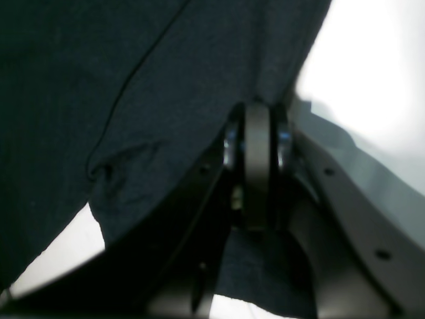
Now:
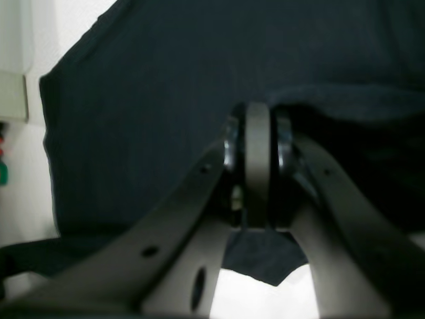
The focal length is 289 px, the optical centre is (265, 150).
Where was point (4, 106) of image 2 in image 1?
out of view
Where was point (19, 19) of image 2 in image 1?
out of view
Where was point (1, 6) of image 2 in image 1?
out of view
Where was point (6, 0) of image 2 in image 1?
out of view
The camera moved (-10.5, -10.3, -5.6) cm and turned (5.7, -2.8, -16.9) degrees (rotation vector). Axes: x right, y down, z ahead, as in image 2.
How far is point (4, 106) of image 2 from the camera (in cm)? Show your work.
Same point in image 1: out of view, so can't triangulate
Depth by eye ~ 56.1 cm
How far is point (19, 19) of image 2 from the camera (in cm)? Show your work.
Same point in image 1: out of view, so can't triangulate
Depth by eye ~ 56.8 cm
